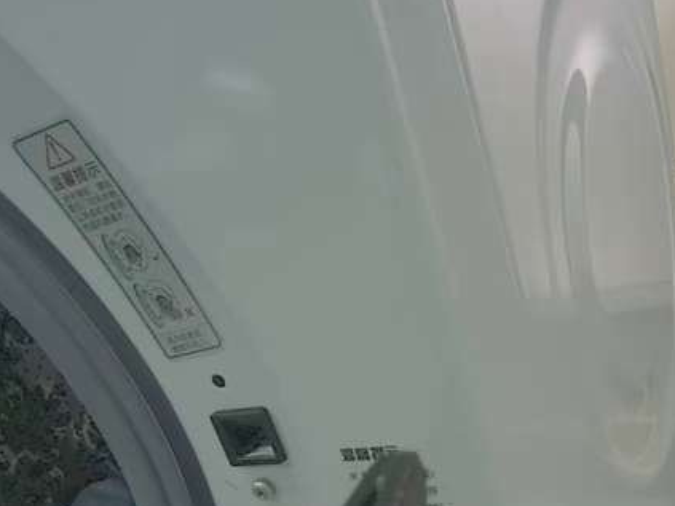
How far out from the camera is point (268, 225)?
0.245m

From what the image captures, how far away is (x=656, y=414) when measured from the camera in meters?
0.441

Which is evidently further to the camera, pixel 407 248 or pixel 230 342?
pixel 230 342

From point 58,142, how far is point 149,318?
0.205ft

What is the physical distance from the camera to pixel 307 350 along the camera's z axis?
25.4 cm

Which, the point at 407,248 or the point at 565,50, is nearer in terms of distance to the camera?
the point at 407,248

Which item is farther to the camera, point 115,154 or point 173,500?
point 173,500

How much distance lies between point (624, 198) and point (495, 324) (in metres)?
0.206

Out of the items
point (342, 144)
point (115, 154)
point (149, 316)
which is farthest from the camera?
point (149, 316)

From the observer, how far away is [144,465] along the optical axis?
327 millimetres

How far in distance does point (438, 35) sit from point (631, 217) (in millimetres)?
238

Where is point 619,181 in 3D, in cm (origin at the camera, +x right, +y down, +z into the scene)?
(14.6, -4.0, 40.5)

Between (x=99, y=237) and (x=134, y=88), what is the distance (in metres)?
0.068

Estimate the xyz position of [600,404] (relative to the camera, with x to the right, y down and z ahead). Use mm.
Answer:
(116, 68, 342)

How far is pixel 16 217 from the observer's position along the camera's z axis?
31.3cm

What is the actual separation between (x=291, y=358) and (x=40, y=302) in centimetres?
10.5

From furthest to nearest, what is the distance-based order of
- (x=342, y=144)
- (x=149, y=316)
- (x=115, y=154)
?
(x=149, y=316)
(x=115, y=154)
(x=342, y=144)

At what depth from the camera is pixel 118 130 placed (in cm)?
25.7

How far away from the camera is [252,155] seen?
0.785 feet

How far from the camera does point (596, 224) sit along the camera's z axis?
14.10 inches

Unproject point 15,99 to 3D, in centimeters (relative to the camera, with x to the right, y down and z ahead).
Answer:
(-9.7, -4.6, 29.2)

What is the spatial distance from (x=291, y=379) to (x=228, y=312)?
1.44 inches

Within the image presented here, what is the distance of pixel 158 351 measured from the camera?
1.008ft
